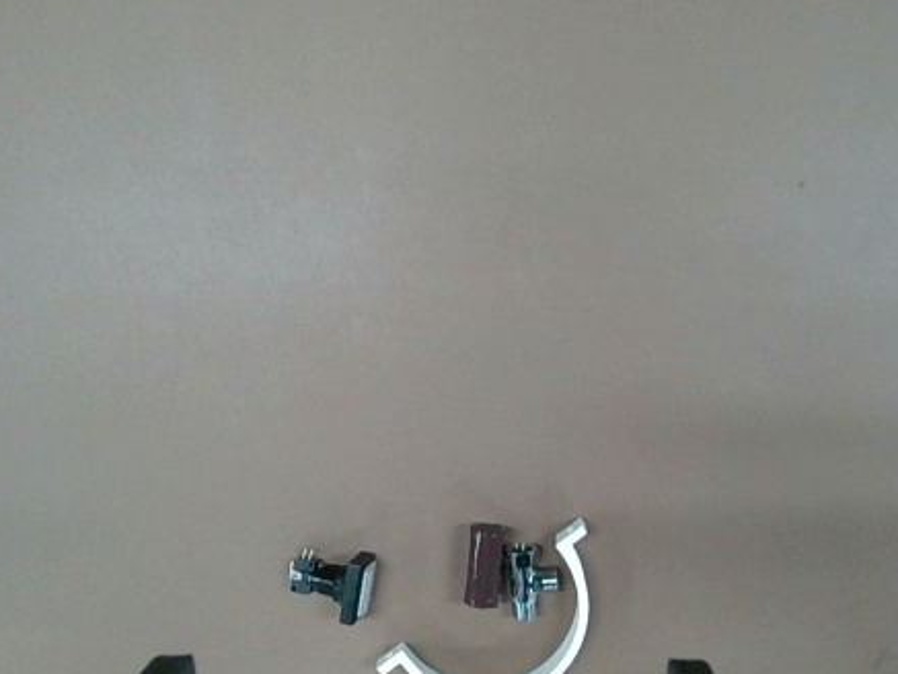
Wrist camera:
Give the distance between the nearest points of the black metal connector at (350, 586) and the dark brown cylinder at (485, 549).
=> 6.9 centimetres
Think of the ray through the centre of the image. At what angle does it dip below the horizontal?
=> 86°
